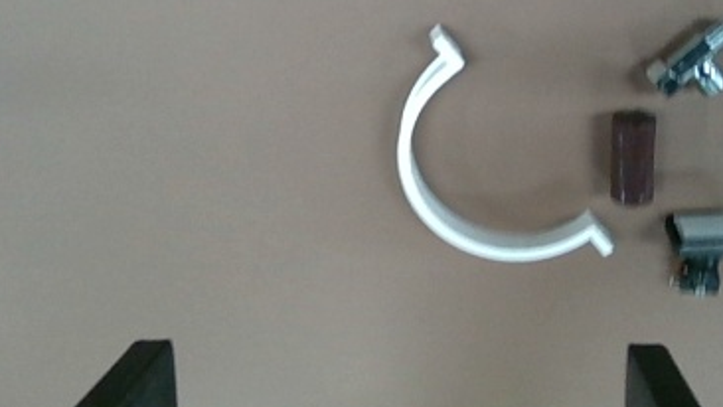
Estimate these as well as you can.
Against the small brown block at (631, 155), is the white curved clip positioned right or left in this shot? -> left
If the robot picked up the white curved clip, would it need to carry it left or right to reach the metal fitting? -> right
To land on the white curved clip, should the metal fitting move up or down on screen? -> down
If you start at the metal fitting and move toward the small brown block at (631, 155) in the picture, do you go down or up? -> down
